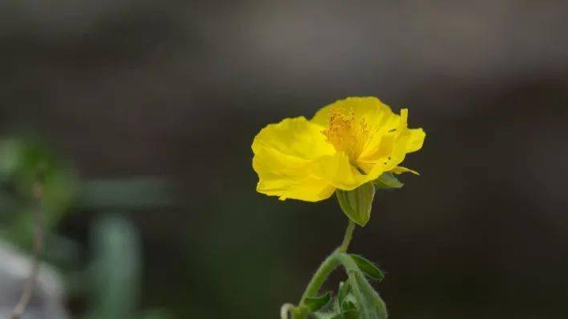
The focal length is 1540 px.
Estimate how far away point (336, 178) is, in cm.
17.9
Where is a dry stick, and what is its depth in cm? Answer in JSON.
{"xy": [31, 276], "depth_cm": 23.6}
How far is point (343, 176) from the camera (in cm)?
17.8
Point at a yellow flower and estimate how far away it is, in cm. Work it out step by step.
Position in the image: (333, 150)
Endpoints: (255, 169), (421, 129)
Apparent size = √((421 − 255)² + (169 − 129)²) = 171 px
Actual size ≈ 2.0 cm
Distance = focal length × actual size ÷ apparent size = 1540 × 2.0 ÷ 171 = 18.0 cm
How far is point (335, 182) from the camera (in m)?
0.18
